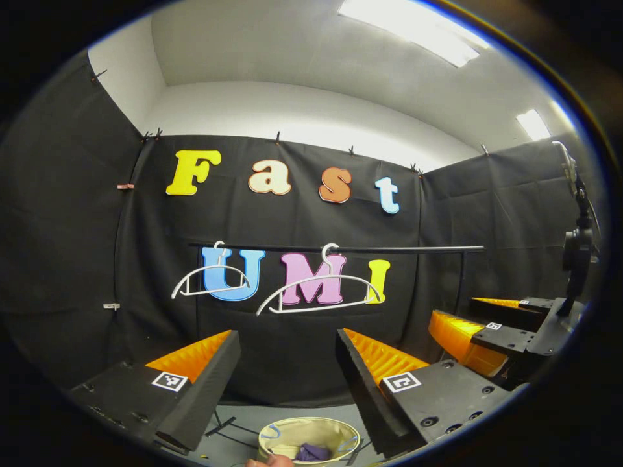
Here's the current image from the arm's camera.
Prompt: Tell me the distance from the viewpoint to pixel (x=253, y=105). Report lengths in cm.
Response: 93.0

Prompt: how far away is pixel (x=253, y=105) from pixel (x=290, y=112)
Report lengths in cm.
Response: 21.8

Prompt: Is pixel (x=371, y=150) or pixel (x=256, y=146) the nearer one?
Response: pixel (x=256, y=146)

Prompt: the depth at pixel (x=290, y=112)? Report lengths in cm.
Response: 97.8

Prompt: What's the depth to pixel (x=166, y=135)? Report lengths in cm.
Response: 71.4

Prompt: Work out how far pixel (x=143, y=191) is from the camera's viewpoint. Report lengths in cm.
Response: 66.6

